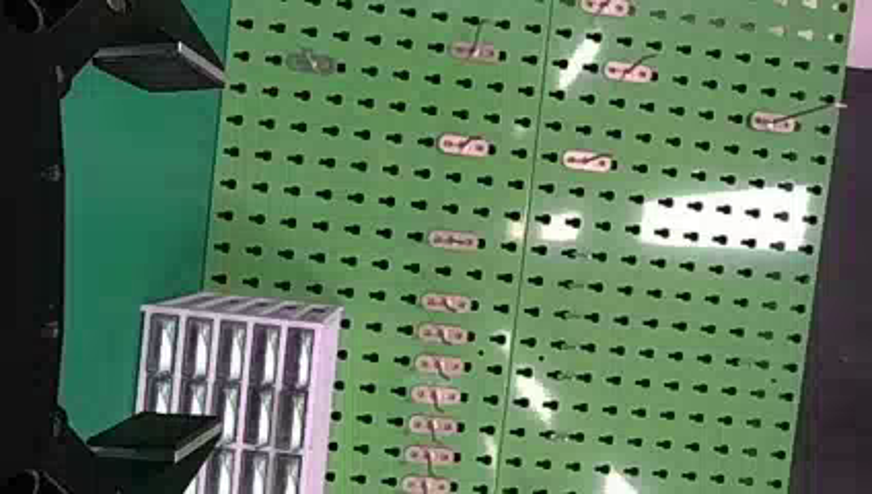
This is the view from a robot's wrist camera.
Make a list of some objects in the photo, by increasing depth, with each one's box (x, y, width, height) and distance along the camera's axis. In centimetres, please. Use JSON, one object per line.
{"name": "white plastic drawer organizer", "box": [138, 292, 205, 202], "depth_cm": 52.5}
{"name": "green metal pegboard", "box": [208, 0, 643, 494], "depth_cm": 71.1}

